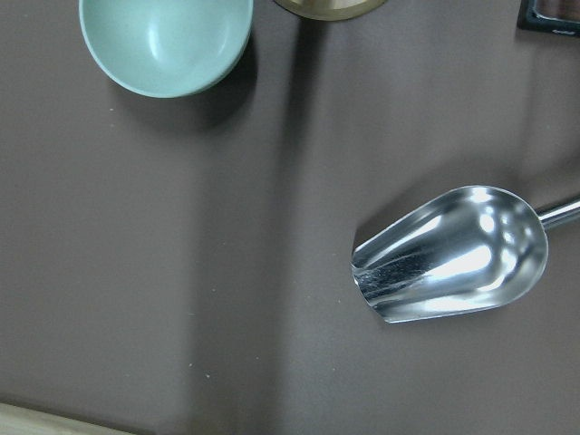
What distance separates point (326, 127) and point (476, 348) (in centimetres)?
23.4

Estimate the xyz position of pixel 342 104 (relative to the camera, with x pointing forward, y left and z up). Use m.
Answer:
(0.360, -0.044, 0.096)

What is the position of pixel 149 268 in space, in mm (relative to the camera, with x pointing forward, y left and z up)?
(393, 133, -49)

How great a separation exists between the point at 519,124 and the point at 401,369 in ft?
0.765

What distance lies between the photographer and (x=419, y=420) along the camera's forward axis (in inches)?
14.90

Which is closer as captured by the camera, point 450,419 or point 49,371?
point 450,419

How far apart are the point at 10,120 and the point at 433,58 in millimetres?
389

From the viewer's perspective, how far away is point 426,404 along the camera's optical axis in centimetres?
37.6

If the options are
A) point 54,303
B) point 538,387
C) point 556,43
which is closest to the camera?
point 556,43

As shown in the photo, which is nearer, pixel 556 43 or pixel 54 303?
pixel 556 43

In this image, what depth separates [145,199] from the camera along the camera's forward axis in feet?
1.270

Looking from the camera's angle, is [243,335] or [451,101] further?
[243,335]

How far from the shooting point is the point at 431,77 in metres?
0.350

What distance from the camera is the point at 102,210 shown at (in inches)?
15.44

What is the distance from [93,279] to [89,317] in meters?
0.038

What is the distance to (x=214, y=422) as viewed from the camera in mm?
400

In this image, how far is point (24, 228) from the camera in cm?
40.3

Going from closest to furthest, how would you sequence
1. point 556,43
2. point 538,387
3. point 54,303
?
point 556,43, point 538,387, point 54,303

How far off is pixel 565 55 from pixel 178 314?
1.314 ft

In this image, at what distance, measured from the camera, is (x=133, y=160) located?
385mm

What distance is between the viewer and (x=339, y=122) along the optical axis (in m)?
0.362

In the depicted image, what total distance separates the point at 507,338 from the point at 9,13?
1.762ft

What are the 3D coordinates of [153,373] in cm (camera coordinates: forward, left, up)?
(40.2, 13.2, -15.1)
